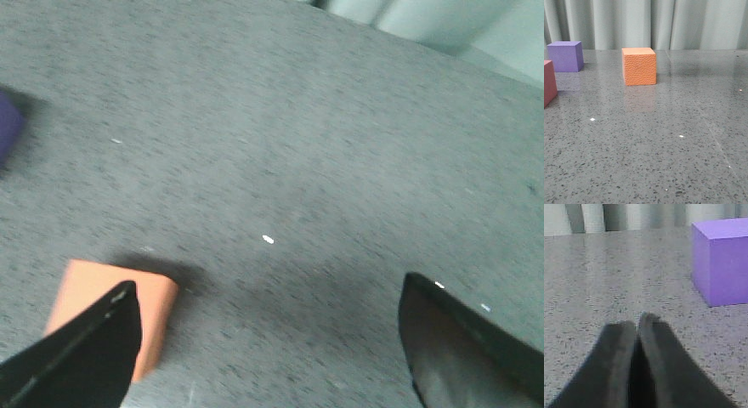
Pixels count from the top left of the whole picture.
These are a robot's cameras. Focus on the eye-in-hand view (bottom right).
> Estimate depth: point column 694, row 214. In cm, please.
67.0 centimeters.
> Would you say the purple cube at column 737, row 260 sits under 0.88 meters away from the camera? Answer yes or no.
Yes.
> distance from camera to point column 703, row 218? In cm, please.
66.9 centimeters.
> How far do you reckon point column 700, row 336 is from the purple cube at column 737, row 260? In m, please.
0.078 meters.
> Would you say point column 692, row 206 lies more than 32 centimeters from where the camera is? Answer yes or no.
Yes.
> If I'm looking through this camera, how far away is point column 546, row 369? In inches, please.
13.4 inches.
